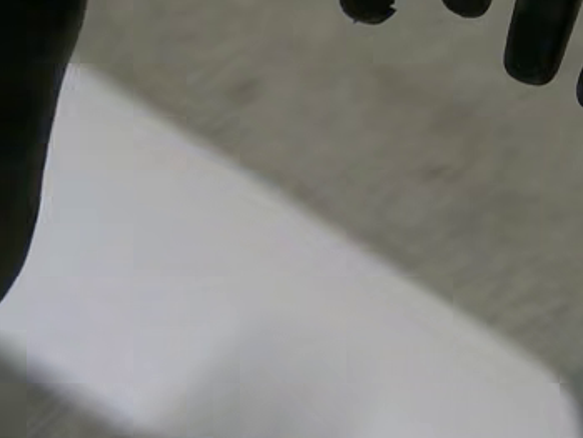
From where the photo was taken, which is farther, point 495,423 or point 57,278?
point 495,423

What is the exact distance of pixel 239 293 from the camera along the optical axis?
0.478 meters

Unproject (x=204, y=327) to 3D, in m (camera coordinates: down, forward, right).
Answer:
(0.069, 0.423, -0.055)

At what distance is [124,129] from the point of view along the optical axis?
2.034ft

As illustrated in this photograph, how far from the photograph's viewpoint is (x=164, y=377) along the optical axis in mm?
365

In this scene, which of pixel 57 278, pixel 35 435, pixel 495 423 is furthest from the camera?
pixel 495 423

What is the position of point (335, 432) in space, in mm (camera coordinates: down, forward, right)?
(131, 399, 27)

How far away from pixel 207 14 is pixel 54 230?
0.302 meters

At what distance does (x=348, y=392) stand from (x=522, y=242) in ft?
0.923

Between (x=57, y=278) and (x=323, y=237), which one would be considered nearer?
(x=57, y=278)

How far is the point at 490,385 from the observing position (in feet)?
1.836

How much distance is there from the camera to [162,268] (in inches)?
18.00

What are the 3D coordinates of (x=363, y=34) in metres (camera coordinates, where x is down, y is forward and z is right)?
(-0.170, 0.609, 0.067)

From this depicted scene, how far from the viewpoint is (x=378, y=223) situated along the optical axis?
663 millimetres

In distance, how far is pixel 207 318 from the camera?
0.433m

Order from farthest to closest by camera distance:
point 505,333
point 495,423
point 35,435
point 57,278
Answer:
1. point 505,333
2. point 495,423
3. point 57,278
4. point 35,435

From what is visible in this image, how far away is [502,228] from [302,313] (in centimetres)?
24.6

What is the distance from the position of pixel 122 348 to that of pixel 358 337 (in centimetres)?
20.4

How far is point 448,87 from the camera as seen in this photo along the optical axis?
1.978 feet

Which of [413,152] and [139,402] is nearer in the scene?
[139,402]

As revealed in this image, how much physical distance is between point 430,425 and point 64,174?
1.069ft

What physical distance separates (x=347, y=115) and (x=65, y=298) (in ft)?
1.138

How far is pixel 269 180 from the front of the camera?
2.227 feet
